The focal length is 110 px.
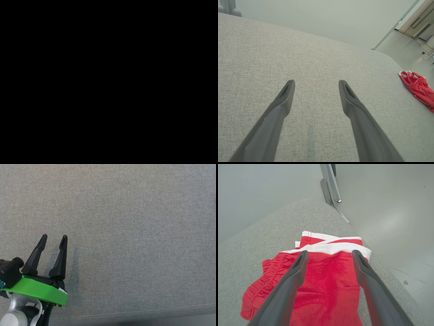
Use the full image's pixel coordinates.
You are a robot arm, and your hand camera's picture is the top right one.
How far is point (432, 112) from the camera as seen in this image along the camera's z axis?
1.277 feet

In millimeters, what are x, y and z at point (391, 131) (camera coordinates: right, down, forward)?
(137, 105, 245)

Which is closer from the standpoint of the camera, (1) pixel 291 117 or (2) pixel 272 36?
(1) pixel 291 117

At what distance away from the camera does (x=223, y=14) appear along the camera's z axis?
242 millimetres

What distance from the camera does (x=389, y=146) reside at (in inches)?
2.26

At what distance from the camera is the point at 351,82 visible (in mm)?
273

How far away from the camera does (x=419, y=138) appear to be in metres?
0.284

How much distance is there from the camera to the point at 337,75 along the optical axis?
10.43 inches

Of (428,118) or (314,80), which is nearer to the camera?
(314,80)

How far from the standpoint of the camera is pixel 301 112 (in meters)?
0.171

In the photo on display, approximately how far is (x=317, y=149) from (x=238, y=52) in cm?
21.1

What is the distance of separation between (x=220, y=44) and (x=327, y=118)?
0.771ft

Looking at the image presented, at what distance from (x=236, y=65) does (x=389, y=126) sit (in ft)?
1.047

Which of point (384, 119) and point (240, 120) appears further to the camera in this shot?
point (384, 119)

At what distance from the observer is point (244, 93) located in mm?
146

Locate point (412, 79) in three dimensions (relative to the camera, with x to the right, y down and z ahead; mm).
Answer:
(305, -5, 414)

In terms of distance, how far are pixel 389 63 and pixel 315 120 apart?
443 mm
